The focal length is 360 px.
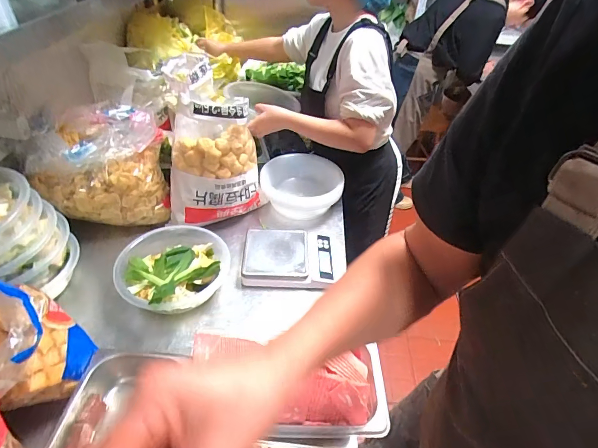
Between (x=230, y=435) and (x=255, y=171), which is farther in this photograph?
(x=255, y=171)

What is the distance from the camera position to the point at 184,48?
4.438 ft

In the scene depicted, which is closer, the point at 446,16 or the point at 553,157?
the point at 553,157

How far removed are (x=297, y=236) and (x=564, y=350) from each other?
709 mm

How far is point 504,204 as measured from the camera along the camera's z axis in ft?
0.777

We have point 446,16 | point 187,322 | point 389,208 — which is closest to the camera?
point 187,322

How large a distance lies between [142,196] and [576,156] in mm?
833

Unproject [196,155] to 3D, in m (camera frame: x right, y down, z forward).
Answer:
(-0.231, -0.157, 0.823)

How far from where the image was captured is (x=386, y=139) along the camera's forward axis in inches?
40.78

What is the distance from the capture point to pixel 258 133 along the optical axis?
1013 mm

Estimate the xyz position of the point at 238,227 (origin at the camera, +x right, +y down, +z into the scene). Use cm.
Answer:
(-15.8, 1.0, 94.4)

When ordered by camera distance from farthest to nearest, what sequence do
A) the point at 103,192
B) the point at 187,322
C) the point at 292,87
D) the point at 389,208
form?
1. the point at 292,87
2. the point at 389,208
3. the point at 103,192
4. the point at 187,322

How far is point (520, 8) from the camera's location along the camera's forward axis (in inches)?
70.56

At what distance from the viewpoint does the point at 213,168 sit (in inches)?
32.68

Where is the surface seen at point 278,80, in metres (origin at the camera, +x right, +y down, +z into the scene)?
(-0.078, -0.566, 1.419)

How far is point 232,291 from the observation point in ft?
2.607

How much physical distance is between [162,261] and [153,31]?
2.897 feet

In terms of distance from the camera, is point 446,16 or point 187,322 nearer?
point 187,322

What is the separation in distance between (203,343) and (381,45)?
0.831 metres

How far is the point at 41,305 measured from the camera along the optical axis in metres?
0.538

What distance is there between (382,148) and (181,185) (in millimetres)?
572

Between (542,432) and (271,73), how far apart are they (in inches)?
60.27

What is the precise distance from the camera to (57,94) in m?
0.951
